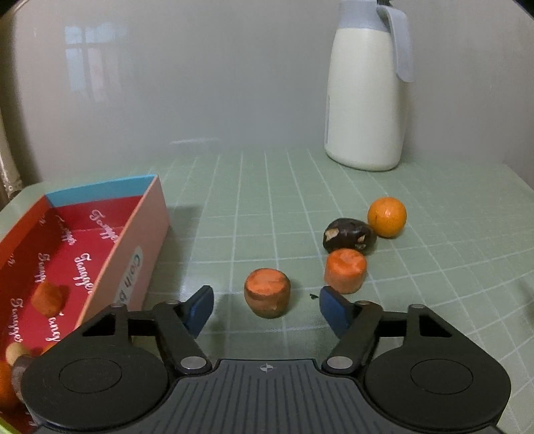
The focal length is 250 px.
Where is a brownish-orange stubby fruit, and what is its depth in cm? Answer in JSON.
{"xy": [267, 297], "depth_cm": 14.4}
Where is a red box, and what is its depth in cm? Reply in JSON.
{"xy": [100, 247], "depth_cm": 21.5}
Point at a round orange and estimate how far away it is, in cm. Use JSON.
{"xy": [387, 217], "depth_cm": 20.0}
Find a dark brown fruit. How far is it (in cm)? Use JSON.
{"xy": [349, 234], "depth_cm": 17.8}
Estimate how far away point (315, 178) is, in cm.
31.6
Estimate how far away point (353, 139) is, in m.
0.312
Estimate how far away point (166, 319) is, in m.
0.085
